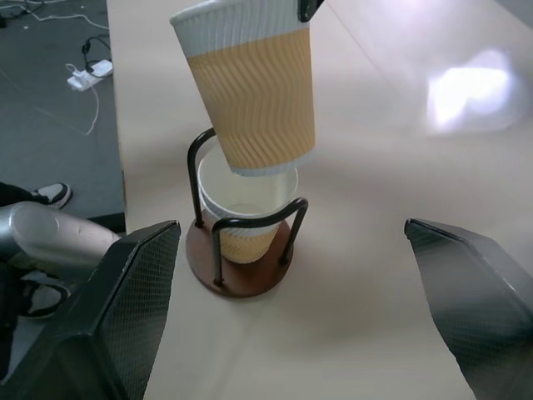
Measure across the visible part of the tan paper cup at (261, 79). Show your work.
Actual span ≈ 6.2 cm
Opposite edges: (204, 103), (310, 60)
Span in the image = √((310 - 204)² + (103 - 60)²) = 114 px
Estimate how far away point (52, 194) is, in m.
1.176
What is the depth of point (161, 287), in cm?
8.6
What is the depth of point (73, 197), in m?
1.249
